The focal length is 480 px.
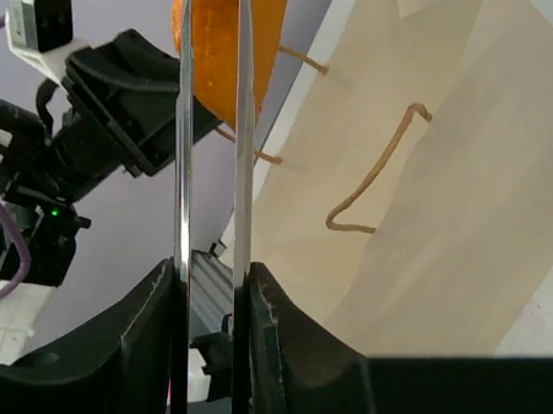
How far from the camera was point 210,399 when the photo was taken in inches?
25.19

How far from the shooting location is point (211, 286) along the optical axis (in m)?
0.911

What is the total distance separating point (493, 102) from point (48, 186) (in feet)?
1.120

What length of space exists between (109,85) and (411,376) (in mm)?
330

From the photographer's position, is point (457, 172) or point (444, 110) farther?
point (457, 172)

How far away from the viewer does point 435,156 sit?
29.9cm

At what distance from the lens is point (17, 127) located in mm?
356

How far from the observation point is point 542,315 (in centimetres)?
50.2

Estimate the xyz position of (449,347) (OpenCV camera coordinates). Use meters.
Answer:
(0.161, 0.131, 0.460)

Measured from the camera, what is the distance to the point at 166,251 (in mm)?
932

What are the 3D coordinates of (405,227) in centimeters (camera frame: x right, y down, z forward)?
(8.1, 1.3, 31.5)

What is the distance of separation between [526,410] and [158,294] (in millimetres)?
88

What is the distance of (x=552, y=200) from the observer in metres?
0.432

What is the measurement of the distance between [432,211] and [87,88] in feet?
0.816

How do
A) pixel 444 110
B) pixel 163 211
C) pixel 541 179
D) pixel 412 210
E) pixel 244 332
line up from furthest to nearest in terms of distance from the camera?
1. pixel 163 211
2. pixel 541 179
3. pixel 412 210
4. pixel 444 110
5. pixel 244 332

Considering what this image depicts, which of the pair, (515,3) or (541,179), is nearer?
(515,3)

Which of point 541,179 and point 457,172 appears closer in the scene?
point 457,172

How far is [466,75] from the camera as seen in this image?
0.283 meters

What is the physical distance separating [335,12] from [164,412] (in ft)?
2.688

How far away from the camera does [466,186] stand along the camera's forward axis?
34.0 centimetres

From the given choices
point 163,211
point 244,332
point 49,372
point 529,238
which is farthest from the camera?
point 163,211

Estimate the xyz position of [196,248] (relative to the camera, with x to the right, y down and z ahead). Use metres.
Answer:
(-0.164, 0.084, 0.970)

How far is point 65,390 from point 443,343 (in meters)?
0.449
